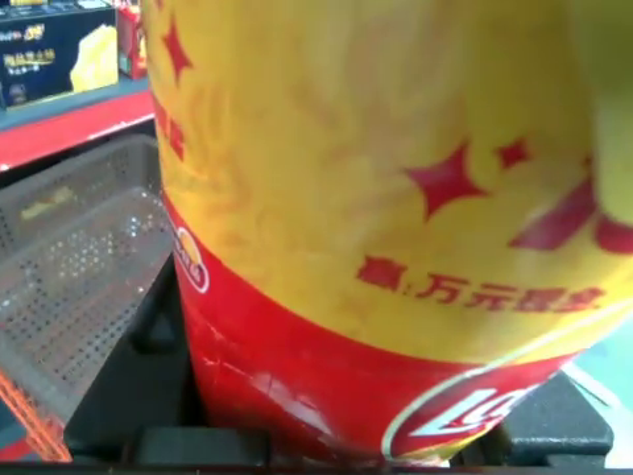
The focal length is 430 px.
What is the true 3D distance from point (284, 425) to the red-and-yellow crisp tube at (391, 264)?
~38 millimetres
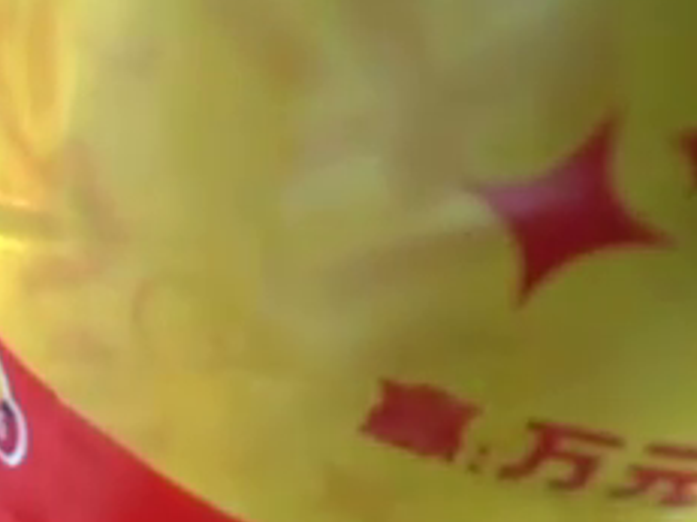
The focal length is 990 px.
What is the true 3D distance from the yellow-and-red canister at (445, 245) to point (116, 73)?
~16 millimetres
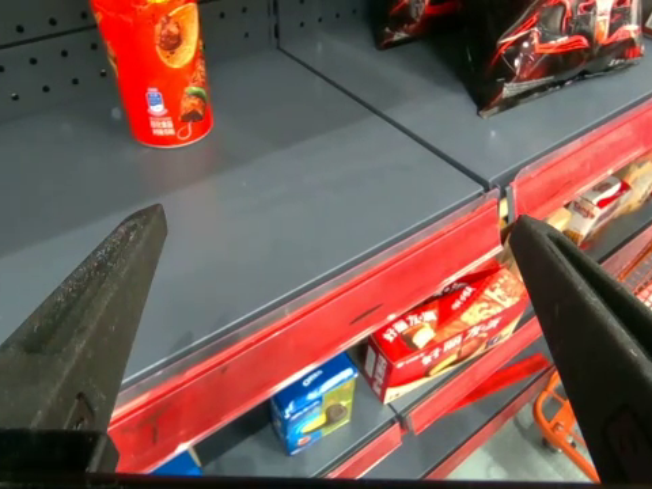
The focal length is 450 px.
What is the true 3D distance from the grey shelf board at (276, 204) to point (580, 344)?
~224 millimetres
